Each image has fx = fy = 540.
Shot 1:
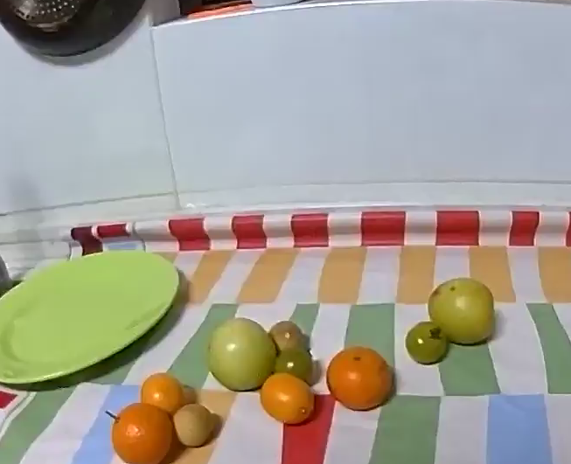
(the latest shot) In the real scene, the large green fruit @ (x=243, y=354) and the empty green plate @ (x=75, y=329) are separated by 20.4cm, point to point.
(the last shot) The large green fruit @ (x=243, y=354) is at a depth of 35.5cm.
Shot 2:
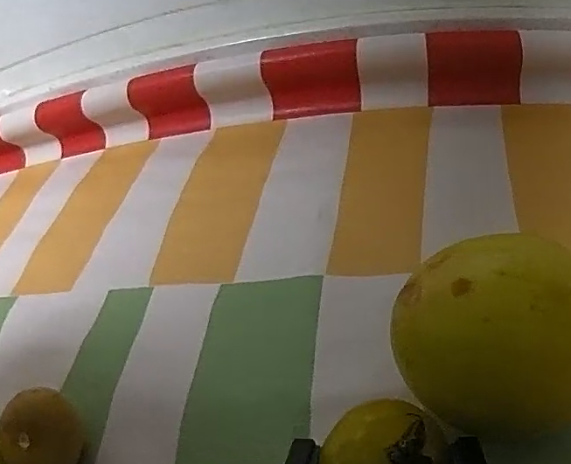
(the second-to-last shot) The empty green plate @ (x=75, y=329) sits 47.0cm from the camera.
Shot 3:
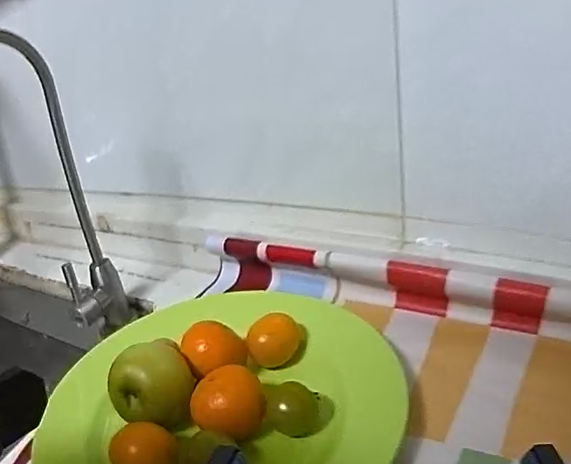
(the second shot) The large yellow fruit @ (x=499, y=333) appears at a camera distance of 9.4cm.
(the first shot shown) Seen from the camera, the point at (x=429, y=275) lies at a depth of 47.9cm.
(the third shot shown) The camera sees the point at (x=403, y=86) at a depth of 32.6cm.
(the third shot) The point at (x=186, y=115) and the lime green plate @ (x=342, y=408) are 26.4cm apart.
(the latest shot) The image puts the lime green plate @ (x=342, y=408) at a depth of 28.3cm.
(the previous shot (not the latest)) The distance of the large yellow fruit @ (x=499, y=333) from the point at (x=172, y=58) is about 22.3cm.
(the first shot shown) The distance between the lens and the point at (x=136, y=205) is 61.5cm.
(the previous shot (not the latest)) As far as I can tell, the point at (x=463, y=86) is 23.5cm from the camera.
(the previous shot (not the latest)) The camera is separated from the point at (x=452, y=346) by 9.9cm.
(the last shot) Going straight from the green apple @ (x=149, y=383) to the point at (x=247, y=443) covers 6.2cm.
